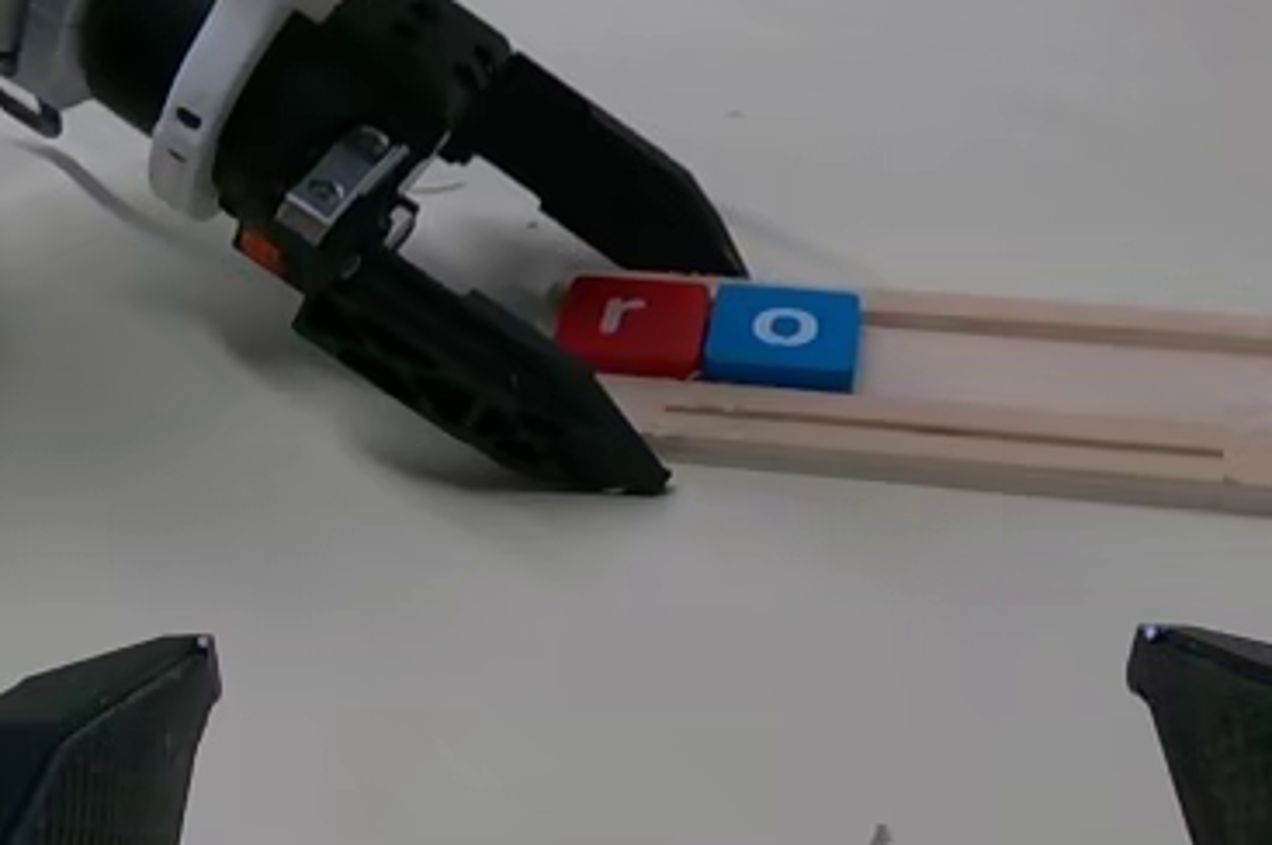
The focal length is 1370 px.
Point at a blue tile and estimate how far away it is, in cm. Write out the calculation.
Position in the image: (778, 334)
Endpoints: (712, 329), (860, 344)
Size in the image = √((860 - 712)² + (344 - 329)²) = 149 px
Physical size ≈ 3.0 cm
Depth = focal length · physical size / size in the image = 1370 · 3.0 / 149 = 27.6 cm
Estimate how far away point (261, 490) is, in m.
0.261
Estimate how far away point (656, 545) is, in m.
0.246
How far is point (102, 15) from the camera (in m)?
0.252
